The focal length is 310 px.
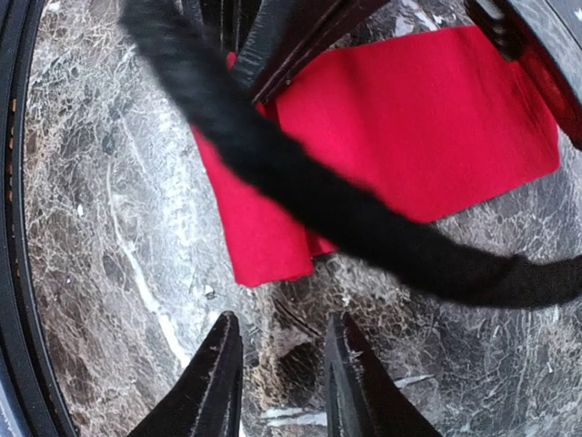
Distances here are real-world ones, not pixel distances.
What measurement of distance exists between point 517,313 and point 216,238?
137 millimetres

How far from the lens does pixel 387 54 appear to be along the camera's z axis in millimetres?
114

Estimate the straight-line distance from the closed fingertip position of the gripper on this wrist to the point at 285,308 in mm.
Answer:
35

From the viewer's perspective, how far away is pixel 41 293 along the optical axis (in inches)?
4.81

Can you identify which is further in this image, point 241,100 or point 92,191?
point 92,191

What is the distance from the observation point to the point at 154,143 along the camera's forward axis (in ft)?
0.40

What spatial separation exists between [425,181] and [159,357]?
13.0 cm

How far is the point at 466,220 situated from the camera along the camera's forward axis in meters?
0.11

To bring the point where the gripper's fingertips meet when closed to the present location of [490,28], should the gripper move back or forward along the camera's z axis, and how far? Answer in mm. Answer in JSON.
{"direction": "back", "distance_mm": 26}

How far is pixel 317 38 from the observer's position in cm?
8.0

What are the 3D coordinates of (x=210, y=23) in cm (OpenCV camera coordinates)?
(-2.3, -6.4, 8.6)

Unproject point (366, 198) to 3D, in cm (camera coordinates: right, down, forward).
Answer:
(3.1, -0.7, 11.0)

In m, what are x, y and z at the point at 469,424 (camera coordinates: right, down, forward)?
(0.089, 0.098, 0.107)

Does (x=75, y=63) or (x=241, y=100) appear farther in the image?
(x=75, y=63)

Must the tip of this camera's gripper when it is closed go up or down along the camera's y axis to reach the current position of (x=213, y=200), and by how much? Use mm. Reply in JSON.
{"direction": "up", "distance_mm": 37}

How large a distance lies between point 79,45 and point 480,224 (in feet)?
0.72

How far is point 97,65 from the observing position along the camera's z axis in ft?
0.41

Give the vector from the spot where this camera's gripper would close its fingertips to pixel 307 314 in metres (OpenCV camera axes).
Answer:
(0.009, 0.006, 0.034)

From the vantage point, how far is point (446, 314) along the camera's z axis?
0.366 feet

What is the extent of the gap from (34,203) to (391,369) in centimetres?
18.5

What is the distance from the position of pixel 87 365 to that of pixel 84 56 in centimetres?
15.8

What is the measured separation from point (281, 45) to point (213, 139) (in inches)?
1.72

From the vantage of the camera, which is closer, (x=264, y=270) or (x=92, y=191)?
(x=264, y=270)

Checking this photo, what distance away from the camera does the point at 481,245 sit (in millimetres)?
112

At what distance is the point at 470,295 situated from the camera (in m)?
0.11
